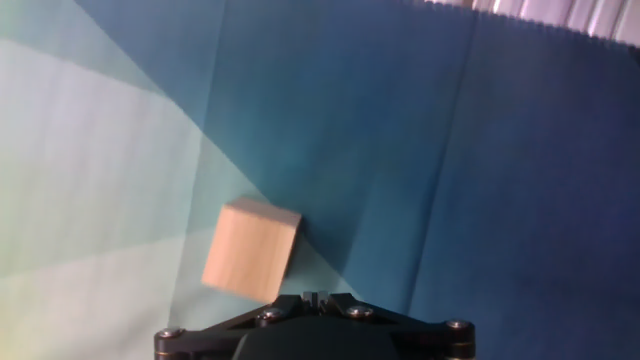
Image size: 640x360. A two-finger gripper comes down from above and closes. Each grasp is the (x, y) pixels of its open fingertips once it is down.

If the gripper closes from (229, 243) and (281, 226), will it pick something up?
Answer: No

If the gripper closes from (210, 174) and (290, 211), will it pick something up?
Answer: No

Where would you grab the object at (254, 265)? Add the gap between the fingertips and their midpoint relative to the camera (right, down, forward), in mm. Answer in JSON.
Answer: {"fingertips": [[208, 231], [303, 259]], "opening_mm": 79, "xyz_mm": [-54, 56, 363]}

